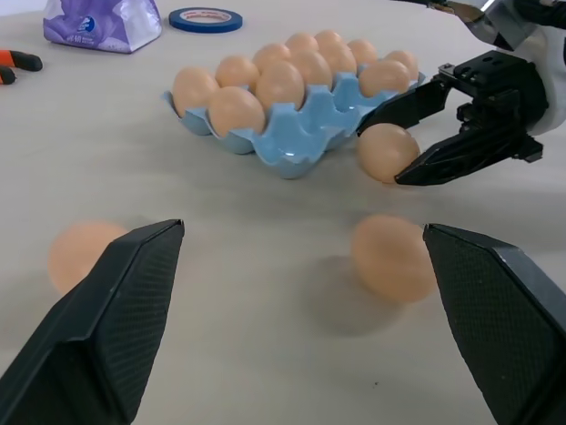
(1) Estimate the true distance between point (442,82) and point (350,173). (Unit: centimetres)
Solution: Roughly 10.2 cm.
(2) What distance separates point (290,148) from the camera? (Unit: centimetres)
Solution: Around 25.5 cm.
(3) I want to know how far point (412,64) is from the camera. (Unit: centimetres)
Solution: I'd say 35.4 cm.
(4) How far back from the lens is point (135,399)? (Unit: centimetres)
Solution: The camera is 6.9 cm from point (135,399).
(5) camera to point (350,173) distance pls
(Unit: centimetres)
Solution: About 26.7 cm.
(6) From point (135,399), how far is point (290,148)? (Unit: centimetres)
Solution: It's about 20.5 cm.
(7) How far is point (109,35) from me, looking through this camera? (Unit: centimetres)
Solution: Roughly 43.7 cm.
